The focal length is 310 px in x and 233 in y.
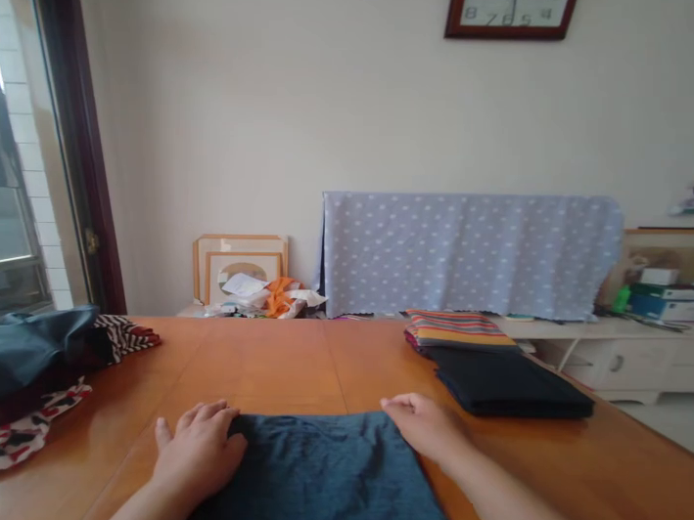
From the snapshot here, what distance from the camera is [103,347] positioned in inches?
21.18

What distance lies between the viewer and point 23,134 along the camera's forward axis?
1040 millimetres

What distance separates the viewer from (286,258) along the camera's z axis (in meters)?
1.59

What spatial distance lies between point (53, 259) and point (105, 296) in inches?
12.49

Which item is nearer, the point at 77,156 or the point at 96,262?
the point at 77,156

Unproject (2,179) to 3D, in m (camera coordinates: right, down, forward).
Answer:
(-2.367, -0.747, 1.778)

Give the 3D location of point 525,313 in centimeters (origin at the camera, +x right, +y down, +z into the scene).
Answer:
(84.5, 35.2, 171.0)

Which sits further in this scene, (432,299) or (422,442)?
(432,299)

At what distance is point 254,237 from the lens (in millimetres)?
1552

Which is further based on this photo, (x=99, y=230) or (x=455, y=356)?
(x=99, y=230)

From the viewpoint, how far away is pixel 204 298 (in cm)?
154.5

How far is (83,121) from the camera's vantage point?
1.05 metres

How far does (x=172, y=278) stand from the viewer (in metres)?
1.49

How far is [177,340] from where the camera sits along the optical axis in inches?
26.61

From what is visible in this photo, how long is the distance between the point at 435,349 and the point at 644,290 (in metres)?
1.95

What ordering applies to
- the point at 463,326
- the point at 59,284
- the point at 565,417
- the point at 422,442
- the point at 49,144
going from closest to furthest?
the point at 422,442 → the point at 565,417 → the point at 463,326 → the point at 49,144 → the point at 59,284

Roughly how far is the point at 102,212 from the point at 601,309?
2621 millimetres

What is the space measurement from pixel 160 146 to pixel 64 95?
1.258 feet

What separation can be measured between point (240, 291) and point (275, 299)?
0.677 feet

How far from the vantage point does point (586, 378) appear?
6.215ft

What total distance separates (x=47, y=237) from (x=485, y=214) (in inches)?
77.27

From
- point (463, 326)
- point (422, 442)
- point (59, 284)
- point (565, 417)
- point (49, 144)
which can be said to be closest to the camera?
point (422, 442)

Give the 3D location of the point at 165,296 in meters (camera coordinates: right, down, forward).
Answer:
(-0.957, 0.259, 1.487)
